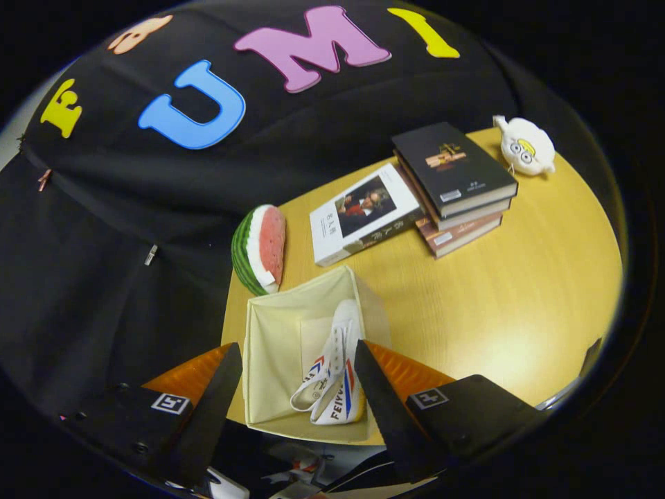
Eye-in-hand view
Looking from the camera, how much further away is the spot at pixel [298, 382] than the spot at pixel [478, 330], in centimeters? Format: JSON

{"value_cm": 8.1}

does the camera sit more than 30 centimetres from the spot at pixel [154, 295]
Format: JSON

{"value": true}

Answer this for the image: the spot at pixel [131, 240] closer to the camera than the spot at pixel [400, 249]? Format: JSON

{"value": false}

Compute the depth of the spot at pixel [215, 337] in camera coordinates. (in centimeters) Format: JSON

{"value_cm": 91.4}

